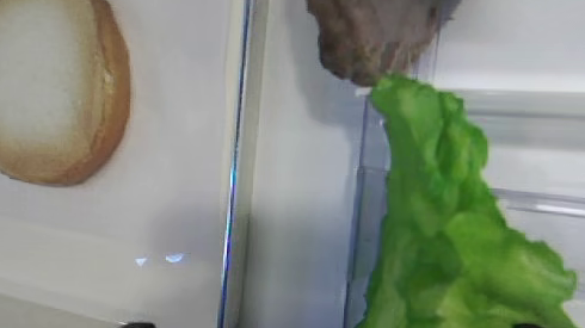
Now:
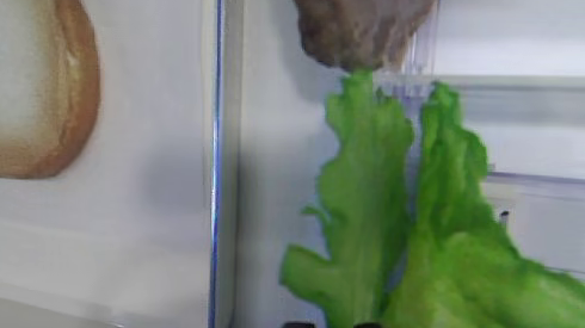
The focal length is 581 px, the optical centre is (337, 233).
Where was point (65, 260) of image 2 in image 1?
[82, 263]
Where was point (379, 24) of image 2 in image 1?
[386, 44]
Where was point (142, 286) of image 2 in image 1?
[154, 289]
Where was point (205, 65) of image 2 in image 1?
[228, 86]
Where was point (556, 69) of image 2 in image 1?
[541, 99]
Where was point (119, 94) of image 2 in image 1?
[147, 110]
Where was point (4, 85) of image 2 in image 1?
[42, 97]
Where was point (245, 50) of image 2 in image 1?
[264, 75]
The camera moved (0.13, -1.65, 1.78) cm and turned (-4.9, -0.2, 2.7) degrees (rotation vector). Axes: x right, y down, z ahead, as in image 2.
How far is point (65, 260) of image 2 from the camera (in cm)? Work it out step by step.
In image 1: (82, 263)
Lens distortion: small
Corrected for the turn = (82, 263) rotated by (4.9, 0.2, -2.7) degrees = (85, 225)
Disparity in y = 225 - 260 = -35 px
Pixels from centre = 225 - 233 = -8 px
Depth = (focal length × move down - pixels from centre × move ahead) / disparity = (581 × (-1.65) - (-8) × 1.78) / (-35) = (-958.65 - (-14.24)) / (-35) = -944.41 / (-35) = 27.0 cm
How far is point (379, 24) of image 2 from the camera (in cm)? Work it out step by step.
In image 1: (386, 44)
Lens distortion: small
Corrected for the turn = (386, 44) rotated by (4.9, 0.2, -2.7) degrees = (379, -15)
Disparity in y = -15 - 24 = -39 px
Pixels from centre = -15 - 233 = -248 px
Depth = (focal length × move down - pixels from centre × move ahead) / disparity = (581 × (-1.65) - (-248) × 1.78) / (-39) = (-958.65 - (-441.44)) / (-39) = -517.21 / (-39) = 13.3 cm
